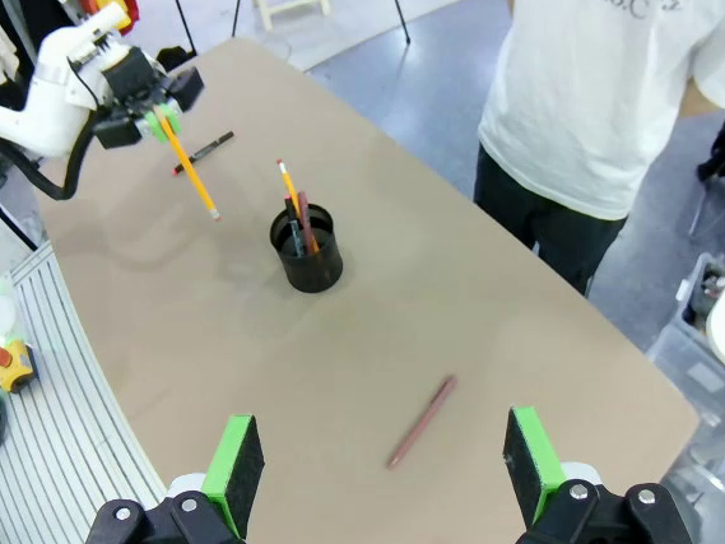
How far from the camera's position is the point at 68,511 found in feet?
2.045

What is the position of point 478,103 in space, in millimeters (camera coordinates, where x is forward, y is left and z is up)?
(2163, -573, 845)

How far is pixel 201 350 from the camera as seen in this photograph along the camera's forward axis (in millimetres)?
612

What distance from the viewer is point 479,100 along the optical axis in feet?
7.156

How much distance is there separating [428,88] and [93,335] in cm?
206.0

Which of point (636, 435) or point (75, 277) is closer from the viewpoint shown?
point (636, 435)

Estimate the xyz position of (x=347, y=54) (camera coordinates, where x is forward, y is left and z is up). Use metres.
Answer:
(2.449, 0.094, 1.246)

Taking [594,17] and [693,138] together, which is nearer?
[594,17]

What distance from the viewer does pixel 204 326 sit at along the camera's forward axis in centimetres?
62.9

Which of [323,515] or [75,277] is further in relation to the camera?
[75,277]

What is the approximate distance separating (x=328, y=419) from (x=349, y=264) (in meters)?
0.223

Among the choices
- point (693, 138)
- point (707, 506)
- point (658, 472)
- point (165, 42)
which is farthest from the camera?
point (165, 42)

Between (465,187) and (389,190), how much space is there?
1271mm

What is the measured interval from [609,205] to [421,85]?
172.4 cm

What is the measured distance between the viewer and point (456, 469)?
0.509 meters

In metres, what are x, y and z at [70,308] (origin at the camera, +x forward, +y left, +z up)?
(0.823, 0.604, -0.070)

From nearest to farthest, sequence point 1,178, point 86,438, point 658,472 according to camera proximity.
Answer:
point 658,472
point 86,438
point 1,178

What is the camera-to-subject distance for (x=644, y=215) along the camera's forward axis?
68.89 inches

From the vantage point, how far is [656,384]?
529 mm

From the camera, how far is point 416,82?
2.278 meters

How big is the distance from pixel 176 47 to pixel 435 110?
4.502 feet

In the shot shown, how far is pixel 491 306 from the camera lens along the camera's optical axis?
0.608m

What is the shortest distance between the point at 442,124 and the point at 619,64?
163.5 cm
